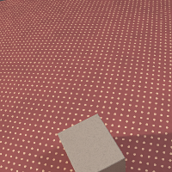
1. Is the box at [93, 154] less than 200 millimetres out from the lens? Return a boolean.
False
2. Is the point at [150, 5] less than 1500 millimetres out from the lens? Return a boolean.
True
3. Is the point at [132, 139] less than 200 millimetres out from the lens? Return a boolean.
False
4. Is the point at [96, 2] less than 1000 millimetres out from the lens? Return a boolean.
True
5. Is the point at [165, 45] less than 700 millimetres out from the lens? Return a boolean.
True
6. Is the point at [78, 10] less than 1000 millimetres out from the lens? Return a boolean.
True
